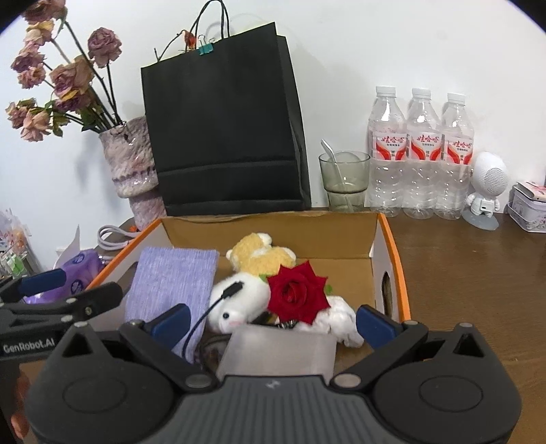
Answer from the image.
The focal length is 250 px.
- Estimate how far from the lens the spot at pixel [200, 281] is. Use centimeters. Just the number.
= 25.9
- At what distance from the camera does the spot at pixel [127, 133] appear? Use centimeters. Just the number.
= 38.1
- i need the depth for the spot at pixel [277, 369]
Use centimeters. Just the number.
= 16.3
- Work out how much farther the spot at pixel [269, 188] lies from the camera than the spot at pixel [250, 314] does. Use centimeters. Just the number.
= 13.3
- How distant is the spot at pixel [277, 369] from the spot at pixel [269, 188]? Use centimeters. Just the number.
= 27.6
